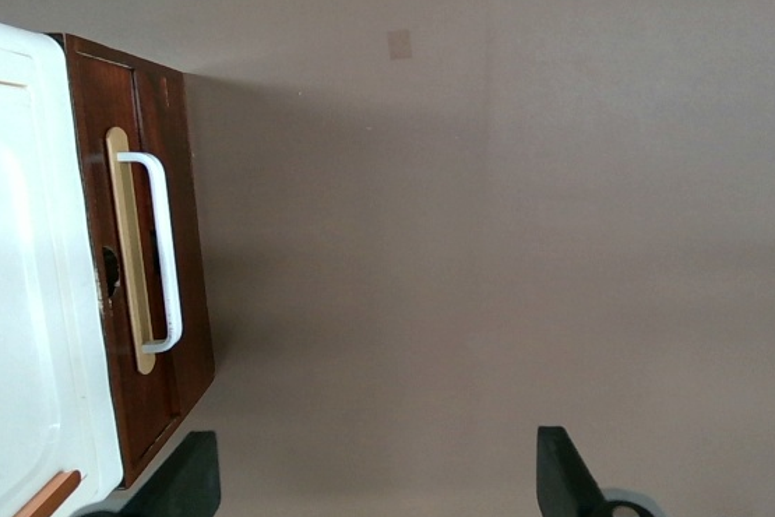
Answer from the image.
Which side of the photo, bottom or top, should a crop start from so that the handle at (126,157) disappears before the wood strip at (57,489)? Top
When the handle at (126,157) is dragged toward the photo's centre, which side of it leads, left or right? Right
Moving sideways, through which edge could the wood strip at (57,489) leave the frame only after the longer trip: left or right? Right
